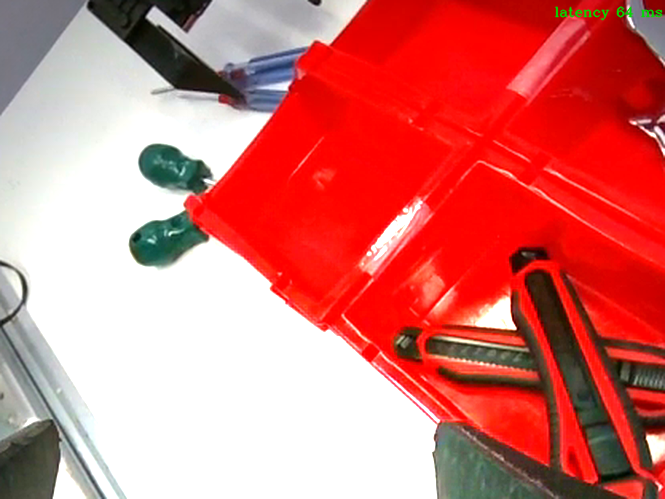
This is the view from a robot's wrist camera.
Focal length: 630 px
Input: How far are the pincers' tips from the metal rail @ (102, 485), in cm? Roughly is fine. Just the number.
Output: 35
